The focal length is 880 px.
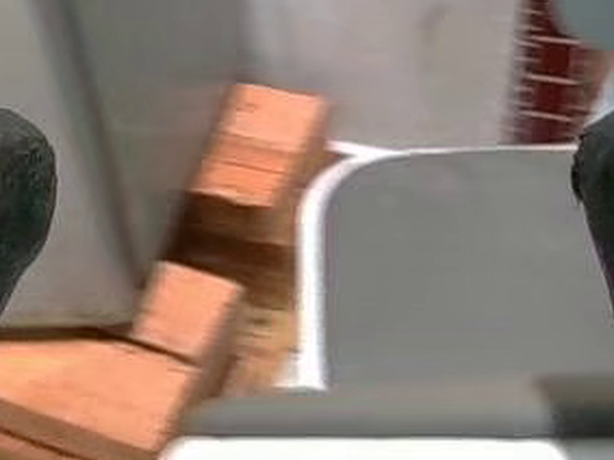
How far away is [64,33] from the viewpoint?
567 millimetres

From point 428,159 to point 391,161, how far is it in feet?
0.082

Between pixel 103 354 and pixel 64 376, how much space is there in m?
0.039

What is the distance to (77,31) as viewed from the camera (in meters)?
0.586

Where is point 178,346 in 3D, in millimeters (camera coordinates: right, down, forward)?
(-118, 104, 796)

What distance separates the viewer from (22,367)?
0.791 metres

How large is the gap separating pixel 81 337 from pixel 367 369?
400 mm

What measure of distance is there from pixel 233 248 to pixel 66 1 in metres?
0.426

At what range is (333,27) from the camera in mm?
978

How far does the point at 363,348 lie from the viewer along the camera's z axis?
1.651ft

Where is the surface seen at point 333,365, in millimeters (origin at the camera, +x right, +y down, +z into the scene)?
(13, 74, 498)

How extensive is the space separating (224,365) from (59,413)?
16.2 centimetres

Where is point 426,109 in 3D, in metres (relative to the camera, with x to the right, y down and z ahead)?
(0.137, -0.141, 1.017)

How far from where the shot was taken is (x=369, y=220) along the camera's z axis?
57.0cm

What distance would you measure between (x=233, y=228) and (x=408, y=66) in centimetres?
27.4

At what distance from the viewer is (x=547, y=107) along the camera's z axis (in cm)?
92.3

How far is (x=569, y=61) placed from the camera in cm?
87.8

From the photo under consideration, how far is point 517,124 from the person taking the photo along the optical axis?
0.955m
